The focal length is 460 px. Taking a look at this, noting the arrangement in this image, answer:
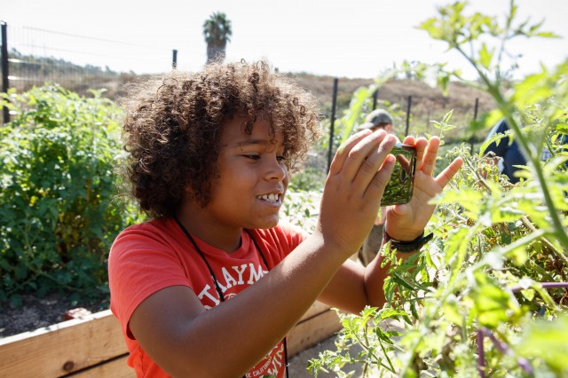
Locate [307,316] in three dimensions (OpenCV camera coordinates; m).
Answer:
(0.17, 0.91, 3.29)

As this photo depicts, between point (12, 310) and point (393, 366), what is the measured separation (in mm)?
3000

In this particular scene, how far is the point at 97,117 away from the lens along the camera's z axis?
3.43m

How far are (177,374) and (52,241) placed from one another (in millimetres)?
2527

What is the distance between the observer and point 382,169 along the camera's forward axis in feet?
3.22

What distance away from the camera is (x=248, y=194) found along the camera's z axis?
133cm

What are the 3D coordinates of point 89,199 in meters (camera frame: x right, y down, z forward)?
(-1.35, 0.07, 3.21)

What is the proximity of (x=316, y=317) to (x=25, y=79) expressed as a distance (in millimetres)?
4147

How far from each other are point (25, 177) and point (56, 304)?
85 centimetres

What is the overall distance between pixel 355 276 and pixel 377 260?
16cm

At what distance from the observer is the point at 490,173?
0.79 m

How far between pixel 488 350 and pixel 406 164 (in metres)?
0.73

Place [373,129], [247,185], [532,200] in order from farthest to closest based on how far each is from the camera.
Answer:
[373,129] → [247,185] → [532,200]

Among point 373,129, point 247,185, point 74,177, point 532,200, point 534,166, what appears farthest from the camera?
point 373,129

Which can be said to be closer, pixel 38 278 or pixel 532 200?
pixel 532 200

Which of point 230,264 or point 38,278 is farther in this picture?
point 38,278

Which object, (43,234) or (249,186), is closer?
(249,186)

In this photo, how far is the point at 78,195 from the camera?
3084mm

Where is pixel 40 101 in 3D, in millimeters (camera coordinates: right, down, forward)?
(-1670, -599, 3178)

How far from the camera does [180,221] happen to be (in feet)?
4.85

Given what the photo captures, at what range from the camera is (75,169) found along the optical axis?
9.99 ft

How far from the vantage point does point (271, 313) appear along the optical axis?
0.91 m

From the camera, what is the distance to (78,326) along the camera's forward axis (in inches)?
84.8
